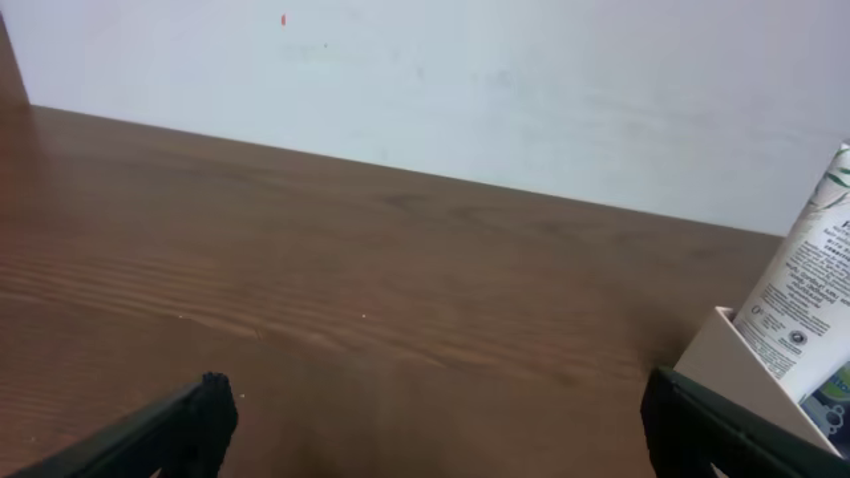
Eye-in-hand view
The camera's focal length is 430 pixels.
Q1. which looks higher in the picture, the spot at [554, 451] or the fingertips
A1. the fingertips

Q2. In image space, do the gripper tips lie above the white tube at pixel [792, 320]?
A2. no

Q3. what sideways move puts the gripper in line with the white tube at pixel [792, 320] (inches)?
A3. 7.9 right

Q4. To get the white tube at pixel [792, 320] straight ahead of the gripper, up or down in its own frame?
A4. down

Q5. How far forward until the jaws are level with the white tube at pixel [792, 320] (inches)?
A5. 4.8

